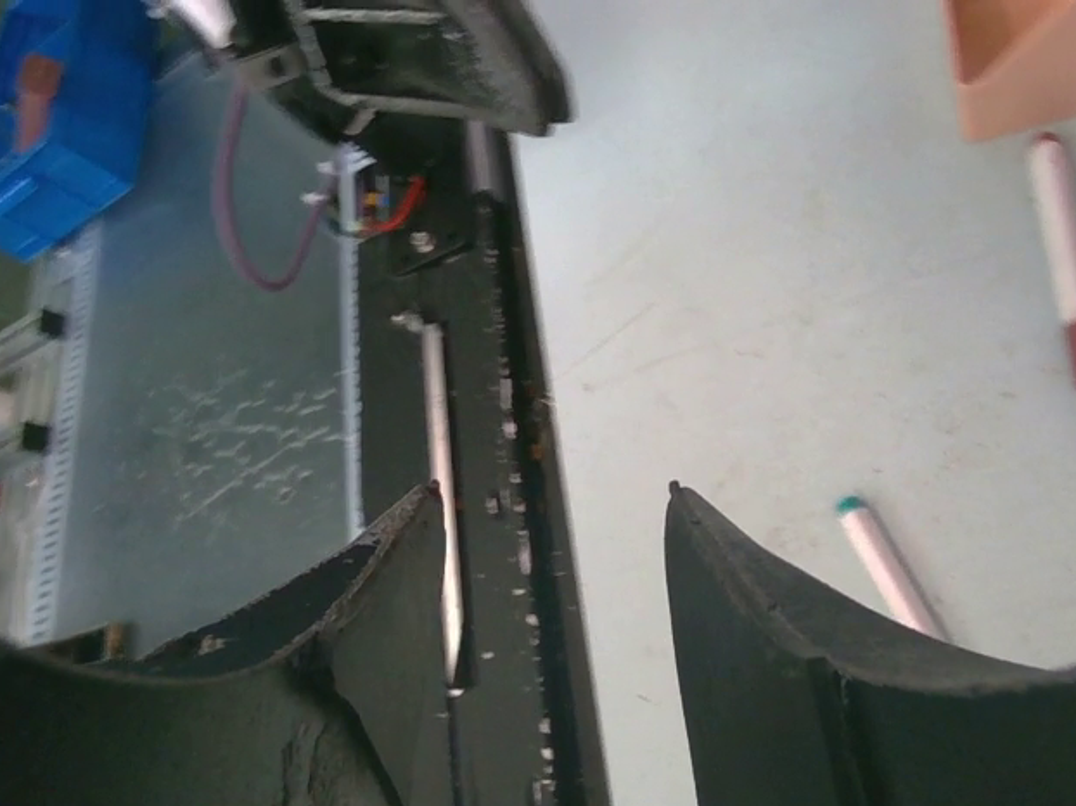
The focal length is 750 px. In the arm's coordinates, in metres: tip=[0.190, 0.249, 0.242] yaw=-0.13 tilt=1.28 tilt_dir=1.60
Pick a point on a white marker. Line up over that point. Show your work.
White marker: at (869, 537)
Going straight down, the gripper lands at: (800, 603)
Gap right in the picture ≈ 0.034 m
Gap up in the picture ≈ 0.027 m
Picture right, in the arm's axes = (cos(yaw), sin(yaw)) = (cos(-0.13), sin(-0.13)) = (0.992, -0.130)
Picture up, in the arm's axes = (-sin(yaw), cos(yaw)) = (0.130, 0.992)
Move = gap right * picture right + gap up * picture up = 0.034 * (0.992, -0.130) + 0.027 * (0.130, 0.992) = (0.037, 0.022) m
New position = tip + move = (0.190, 0.249) + (0.037, 0.022) = (0.227, 0.271) m
Distance to move = sqrt(0.037^2 + 0.022^2) = 0.043 m
Lined up already (within 0.02 m)? 0.043 >= 0.02, so no
